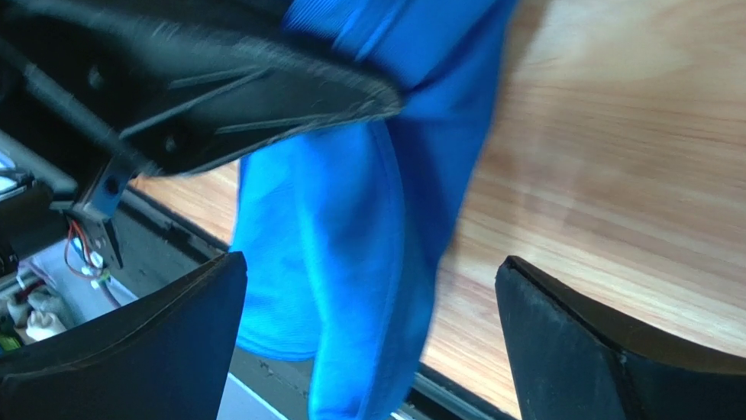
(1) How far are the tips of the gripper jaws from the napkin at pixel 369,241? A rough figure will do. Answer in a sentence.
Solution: The napkin at pixel 369,241 is located 2 centimeters from the end effector's fingertips.
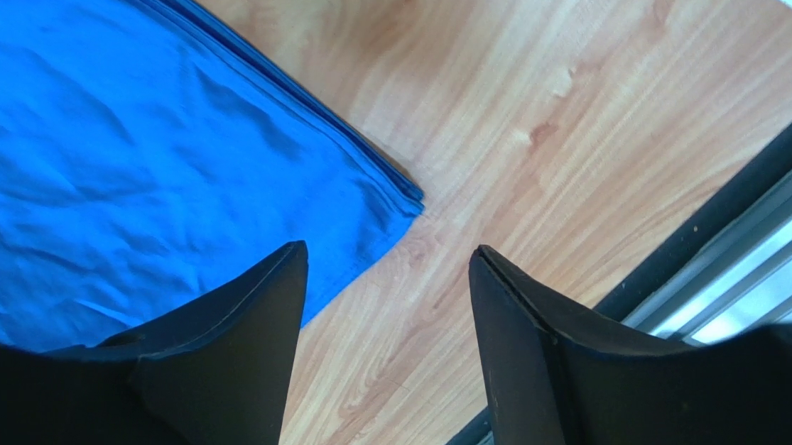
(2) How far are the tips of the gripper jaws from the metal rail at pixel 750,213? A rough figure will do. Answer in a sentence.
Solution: The metal rail at pixel 750,213 is located 19 centimeters from the end effector's fingertips.
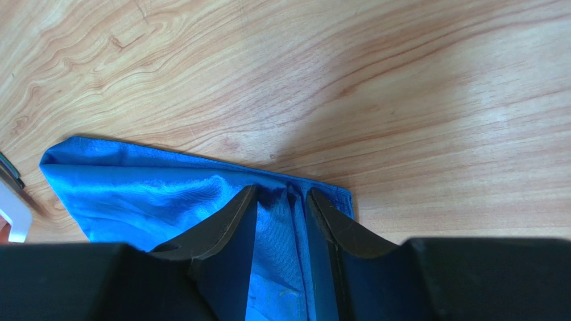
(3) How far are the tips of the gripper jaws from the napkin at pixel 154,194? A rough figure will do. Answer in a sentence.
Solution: The napkin at pixel 154,194 is located 9 centimeters from the end effector's fingertips.
